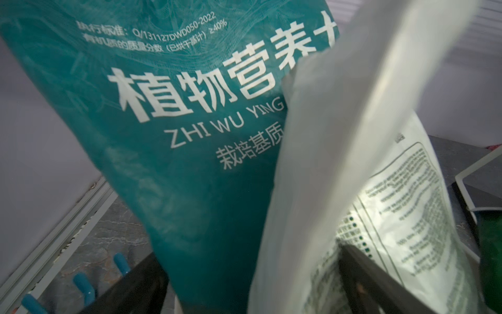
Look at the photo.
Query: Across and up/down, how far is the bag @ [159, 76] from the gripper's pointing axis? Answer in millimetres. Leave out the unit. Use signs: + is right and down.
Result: [-49, -80]
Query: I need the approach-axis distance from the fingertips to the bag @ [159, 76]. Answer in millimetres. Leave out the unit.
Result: 38
